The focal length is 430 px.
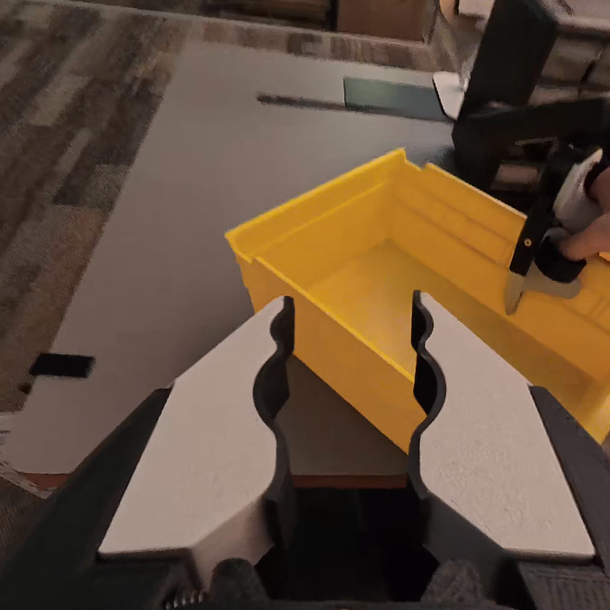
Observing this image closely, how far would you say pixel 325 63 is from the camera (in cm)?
81.4

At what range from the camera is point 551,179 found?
30.3cm

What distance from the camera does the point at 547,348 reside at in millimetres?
390

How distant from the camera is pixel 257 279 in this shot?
346 mm

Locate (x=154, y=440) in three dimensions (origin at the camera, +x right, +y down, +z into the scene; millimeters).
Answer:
(-27, 26, 83)

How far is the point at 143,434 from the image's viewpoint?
0.085 metres

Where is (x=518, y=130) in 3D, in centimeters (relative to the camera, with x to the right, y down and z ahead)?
(16.6, -13.2, 32.3)

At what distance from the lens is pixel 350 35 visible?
2827 mm

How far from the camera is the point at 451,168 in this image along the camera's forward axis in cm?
62.3

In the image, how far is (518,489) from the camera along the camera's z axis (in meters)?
0.065

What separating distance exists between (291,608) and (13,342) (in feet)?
4.734

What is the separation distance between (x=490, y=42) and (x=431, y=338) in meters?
0.571

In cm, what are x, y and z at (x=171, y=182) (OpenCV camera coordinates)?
(-15.5, -14.4, 56.1)

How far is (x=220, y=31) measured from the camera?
2730 mm

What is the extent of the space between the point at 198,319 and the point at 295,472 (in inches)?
6.92
